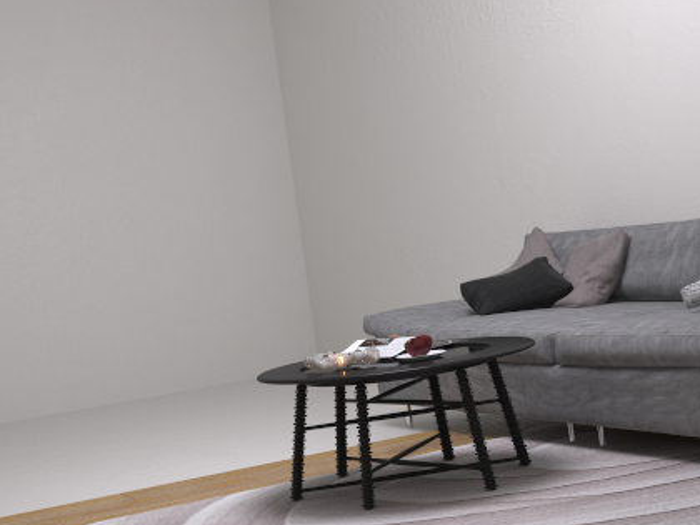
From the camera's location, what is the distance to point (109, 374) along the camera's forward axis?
9.46 metres

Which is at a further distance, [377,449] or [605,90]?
[605,90]

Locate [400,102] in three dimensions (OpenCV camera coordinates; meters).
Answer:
(0.29, -0.92, 8.52)

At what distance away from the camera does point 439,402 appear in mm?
4841

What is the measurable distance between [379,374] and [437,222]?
12.6ft

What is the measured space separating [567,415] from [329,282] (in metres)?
4.60

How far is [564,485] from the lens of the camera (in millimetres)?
4613

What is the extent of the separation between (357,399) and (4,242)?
16.6ft

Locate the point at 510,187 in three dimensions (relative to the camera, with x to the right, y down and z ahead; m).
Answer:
(0.82, -0.38, 7.58)

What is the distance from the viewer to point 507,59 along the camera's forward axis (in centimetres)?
744

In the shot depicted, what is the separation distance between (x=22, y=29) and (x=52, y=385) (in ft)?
7.47

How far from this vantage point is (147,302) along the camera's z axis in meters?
9.59

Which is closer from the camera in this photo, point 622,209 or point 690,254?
point 690,254

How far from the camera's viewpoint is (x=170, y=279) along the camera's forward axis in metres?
9.67

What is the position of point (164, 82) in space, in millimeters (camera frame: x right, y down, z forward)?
(-1230, -1190, 9702)

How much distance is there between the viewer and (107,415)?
8764mm

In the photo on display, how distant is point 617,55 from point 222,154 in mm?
3825

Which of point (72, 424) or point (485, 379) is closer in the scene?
point (485, 379)

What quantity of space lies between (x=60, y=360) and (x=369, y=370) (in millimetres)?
5077

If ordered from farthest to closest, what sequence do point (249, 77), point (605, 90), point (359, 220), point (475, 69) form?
point (249, 77) > point (359, 220) > point (475, 69) > point (605, 90)

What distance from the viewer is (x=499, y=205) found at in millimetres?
7706

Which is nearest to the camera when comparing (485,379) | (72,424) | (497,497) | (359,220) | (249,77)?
(497,497)

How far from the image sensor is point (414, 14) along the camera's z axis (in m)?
8.24
